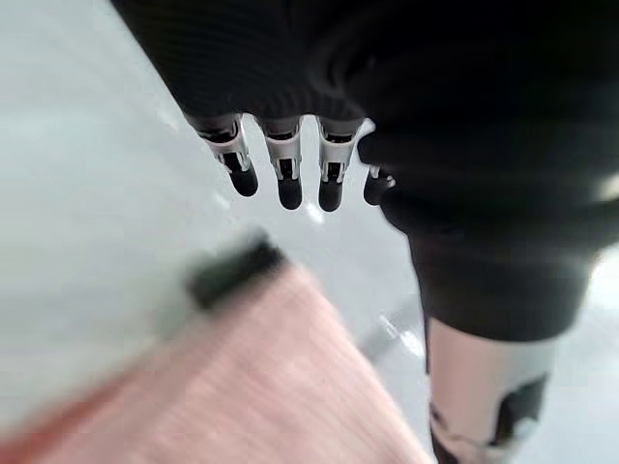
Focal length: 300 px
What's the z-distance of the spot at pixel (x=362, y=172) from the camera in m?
0.337
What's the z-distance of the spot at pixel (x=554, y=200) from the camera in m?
0.049
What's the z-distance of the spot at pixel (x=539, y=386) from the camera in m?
0.079
